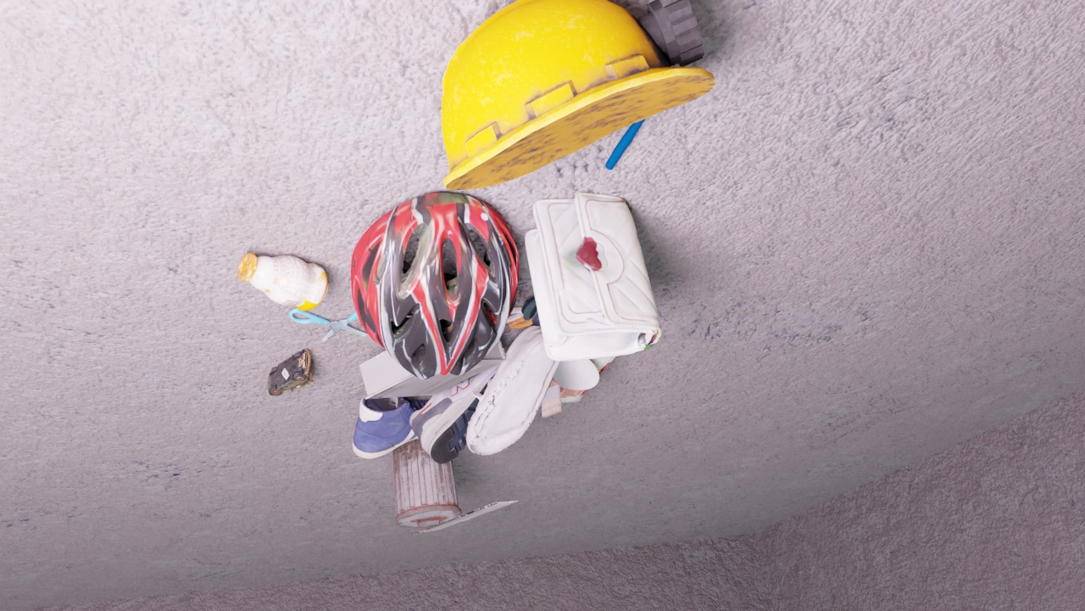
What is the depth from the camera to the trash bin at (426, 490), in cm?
157.3
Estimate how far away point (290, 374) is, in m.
1.22
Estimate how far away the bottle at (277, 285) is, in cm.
98.0
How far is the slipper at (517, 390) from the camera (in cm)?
128.1
